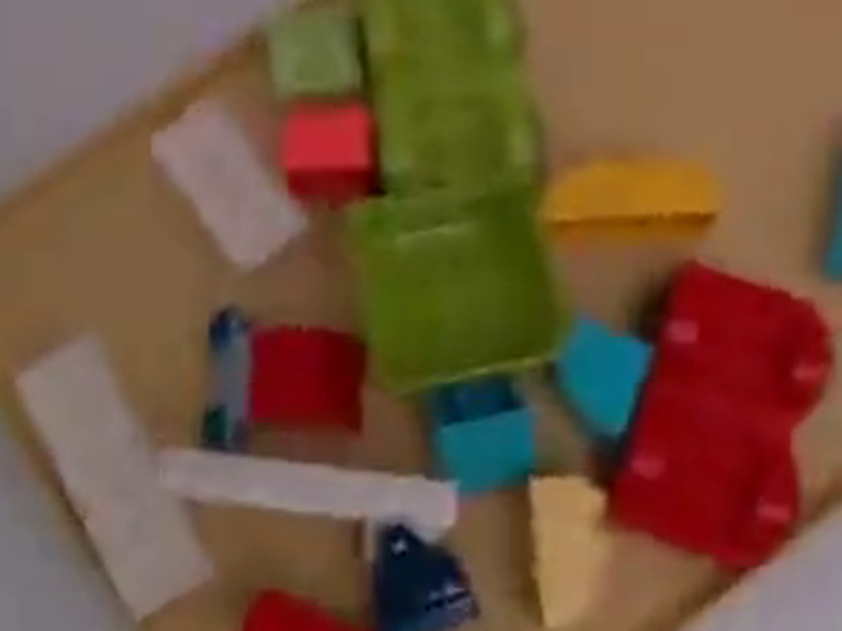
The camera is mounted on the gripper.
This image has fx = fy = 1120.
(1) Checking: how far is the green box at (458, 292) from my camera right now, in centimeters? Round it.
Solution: Approx. 38 centimeters
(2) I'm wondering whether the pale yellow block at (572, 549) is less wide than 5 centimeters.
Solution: Yes
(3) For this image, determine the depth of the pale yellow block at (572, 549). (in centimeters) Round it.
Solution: Approx. 36 centimeters
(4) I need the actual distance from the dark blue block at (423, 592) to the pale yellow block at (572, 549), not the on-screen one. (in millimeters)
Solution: Approx. 50 millimeters
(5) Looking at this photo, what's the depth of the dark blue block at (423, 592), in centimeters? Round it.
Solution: Approx. 36 centimeters
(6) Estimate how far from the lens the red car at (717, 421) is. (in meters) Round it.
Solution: Approx. 0.37 meters
